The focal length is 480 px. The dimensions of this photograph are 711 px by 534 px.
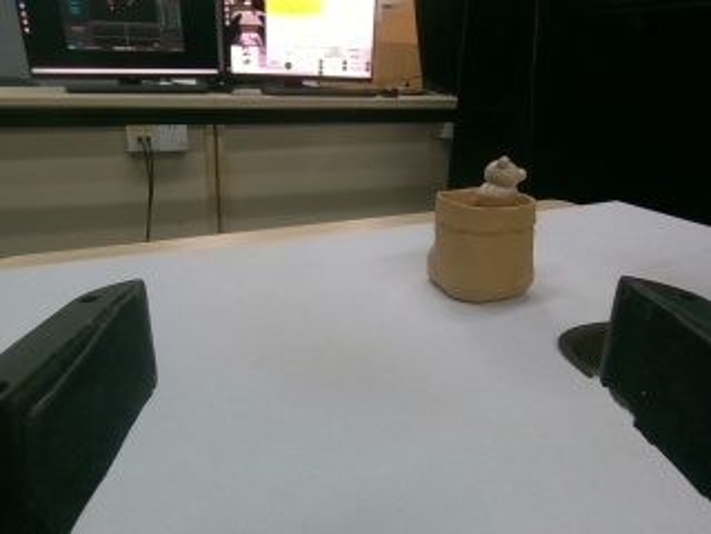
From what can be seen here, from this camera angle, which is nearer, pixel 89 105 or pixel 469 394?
pixel 469 394

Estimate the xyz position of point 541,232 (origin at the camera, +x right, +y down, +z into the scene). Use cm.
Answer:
(21.5, -4.0, 57.4)

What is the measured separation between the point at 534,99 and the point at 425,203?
2.001 feet

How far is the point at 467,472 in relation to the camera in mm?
227

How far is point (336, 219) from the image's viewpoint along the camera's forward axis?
1761 millimetres

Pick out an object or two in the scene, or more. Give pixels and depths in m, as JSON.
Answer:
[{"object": "small tan pot", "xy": [483, 243], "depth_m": 0.373}]

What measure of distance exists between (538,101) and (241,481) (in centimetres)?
139.9

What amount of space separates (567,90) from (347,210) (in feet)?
2.603

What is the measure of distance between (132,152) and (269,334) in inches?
49.75

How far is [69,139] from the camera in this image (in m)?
1.291

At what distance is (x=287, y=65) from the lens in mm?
1852

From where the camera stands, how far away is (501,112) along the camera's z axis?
1.463 meters

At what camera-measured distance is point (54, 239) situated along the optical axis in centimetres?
136.8

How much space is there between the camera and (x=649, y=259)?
0.511 meters

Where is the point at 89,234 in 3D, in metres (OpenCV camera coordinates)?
(-0.801, -0.097, 1.406)

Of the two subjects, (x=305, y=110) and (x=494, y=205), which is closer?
(x=494, y=205)

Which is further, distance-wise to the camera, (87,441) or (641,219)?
(641,219)

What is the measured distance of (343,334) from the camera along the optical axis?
1.102ft
